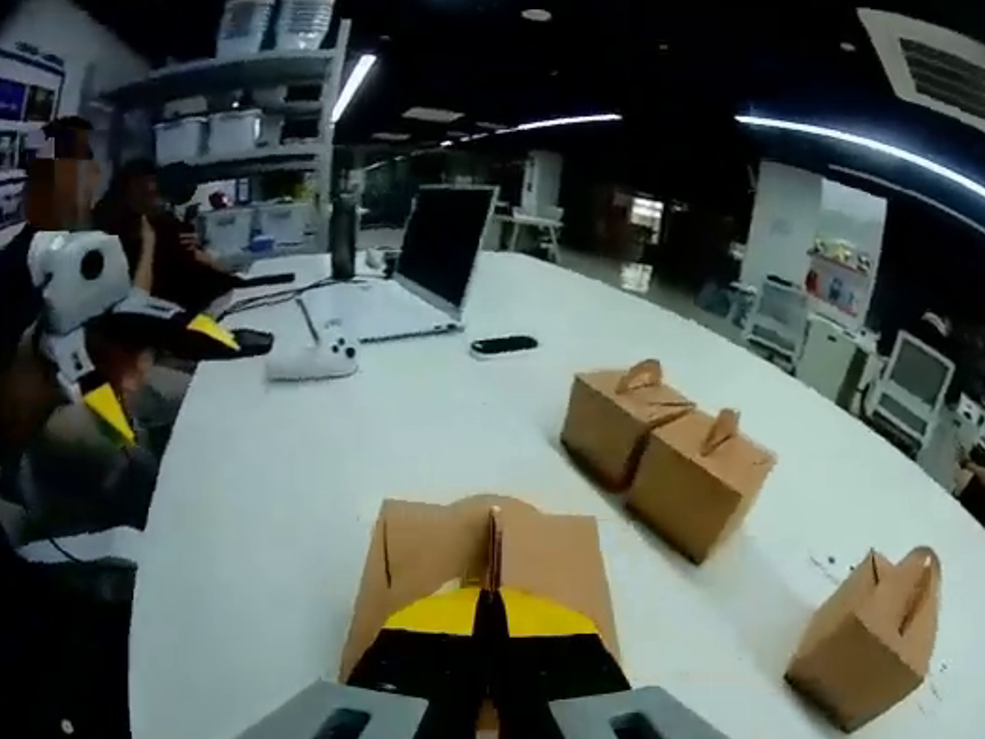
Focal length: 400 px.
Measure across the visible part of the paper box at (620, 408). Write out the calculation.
Real span ≈ 12.9 cm
Edge pixels: (577, 460), (658, 364)
Span in pixels = sqrt((658 - 577)^2 + (460 - 364)^2) = 126 px
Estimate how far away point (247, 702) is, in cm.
14.8
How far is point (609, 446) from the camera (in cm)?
36.3
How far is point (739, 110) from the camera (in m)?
2.449
